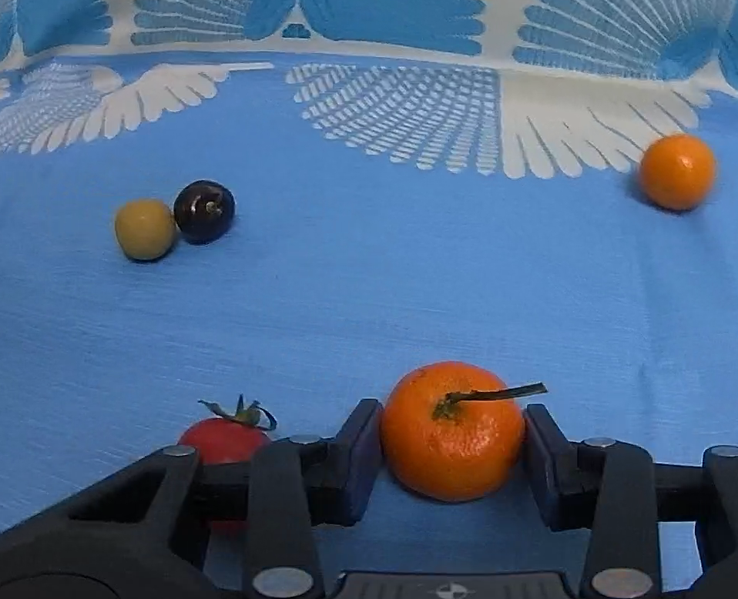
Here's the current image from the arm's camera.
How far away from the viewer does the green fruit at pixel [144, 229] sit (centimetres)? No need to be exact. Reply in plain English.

Around 23cm.

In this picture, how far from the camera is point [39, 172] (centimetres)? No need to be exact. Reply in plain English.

Depth: 31cm.

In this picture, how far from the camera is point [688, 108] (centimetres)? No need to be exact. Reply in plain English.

I'd say 30cm.

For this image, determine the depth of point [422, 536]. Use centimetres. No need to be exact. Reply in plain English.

Maybe 14cm.

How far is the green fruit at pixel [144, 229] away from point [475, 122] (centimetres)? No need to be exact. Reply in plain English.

~18cm

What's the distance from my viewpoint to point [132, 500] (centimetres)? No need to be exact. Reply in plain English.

Maybe 8cm.

